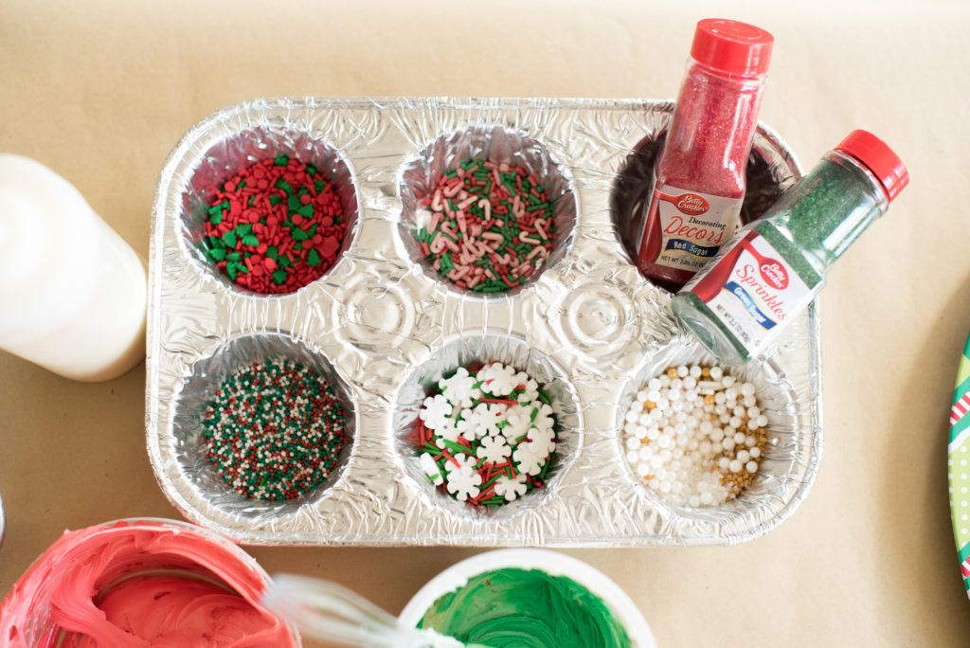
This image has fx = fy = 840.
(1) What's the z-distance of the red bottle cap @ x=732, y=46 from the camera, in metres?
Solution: roughly 0.295 metres
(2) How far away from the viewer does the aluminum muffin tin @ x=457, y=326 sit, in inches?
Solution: roughly 13.6 inches
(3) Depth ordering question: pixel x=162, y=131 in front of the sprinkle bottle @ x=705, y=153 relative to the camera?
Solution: no
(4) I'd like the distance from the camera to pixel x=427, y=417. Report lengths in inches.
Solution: roughly 14.0 inches
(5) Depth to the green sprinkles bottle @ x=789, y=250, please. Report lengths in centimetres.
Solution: roughly 31.0 centimetres
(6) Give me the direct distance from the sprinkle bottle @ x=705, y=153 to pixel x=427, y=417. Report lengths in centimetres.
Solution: roughly 15.4 centimetres
